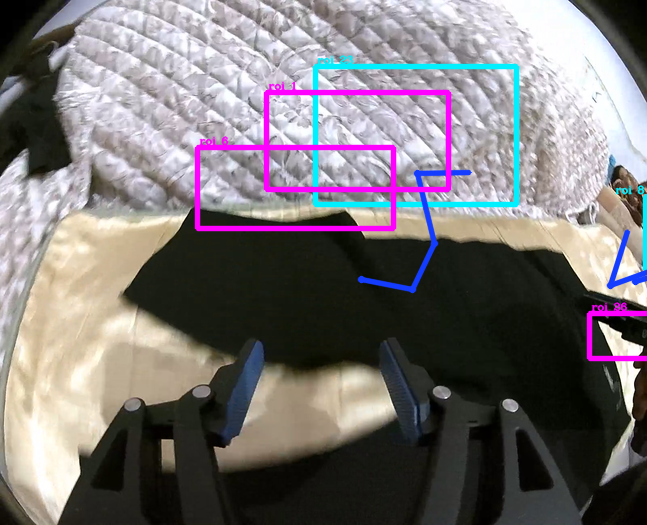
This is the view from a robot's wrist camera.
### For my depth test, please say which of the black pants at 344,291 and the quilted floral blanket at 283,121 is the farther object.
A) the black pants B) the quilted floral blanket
B

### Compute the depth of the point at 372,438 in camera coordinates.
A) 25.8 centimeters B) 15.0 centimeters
B

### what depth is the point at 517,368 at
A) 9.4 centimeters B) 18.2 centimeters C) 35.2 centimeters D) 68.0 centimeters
B

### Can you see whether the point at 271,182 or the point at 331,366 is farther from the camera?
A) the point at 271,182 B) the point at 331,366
A

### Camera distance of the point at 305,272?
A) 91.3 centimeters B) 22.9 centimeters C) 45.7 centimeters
B

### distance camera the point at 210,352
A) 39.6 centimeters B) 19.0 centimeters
B

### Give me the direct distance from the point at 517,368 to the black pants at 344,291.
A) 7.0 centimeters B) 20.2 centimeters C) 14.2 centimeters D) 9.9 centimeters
B

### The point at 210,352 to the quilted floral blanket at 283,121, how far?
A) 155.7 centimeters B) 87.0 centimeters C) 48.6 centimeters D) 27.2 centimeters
D

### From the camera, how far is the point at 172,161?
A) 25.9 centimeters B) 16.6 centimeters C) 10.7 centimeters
A

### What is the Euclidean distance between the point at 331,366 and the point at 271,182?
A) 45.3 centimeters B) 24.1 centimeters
B

